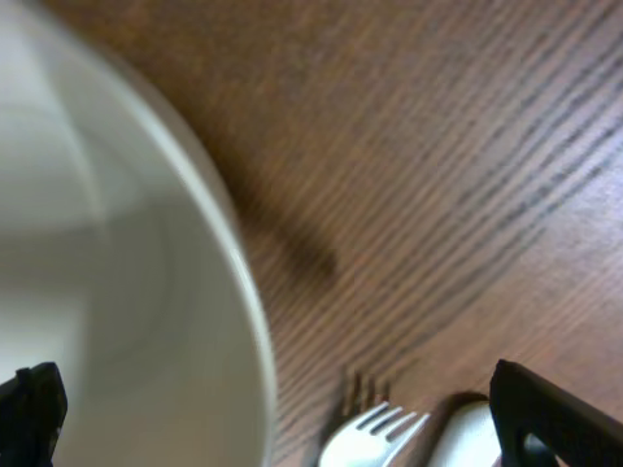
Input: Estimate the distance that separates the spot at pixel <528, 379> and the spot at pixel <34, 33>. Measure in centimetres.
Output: About 14.5 cm.
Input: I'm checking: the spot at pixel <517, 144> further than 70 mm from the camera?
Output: Yes.
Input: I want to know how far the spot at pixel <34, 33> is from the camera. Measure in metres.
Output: The spot at pixel <34, 33> sits about 0.106 m away.
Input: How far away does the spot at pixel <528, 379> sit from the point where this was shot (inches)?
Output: I'd say 3.4 in.
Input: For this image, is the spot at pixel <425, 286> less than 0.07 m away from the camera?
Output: No.
